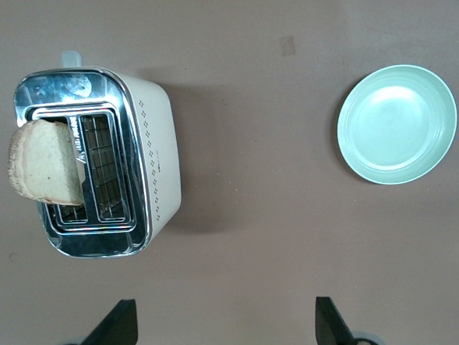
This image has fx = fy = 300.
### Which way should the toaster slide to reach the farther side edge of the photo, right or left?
right

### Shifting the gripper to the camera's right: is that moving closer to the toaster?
no

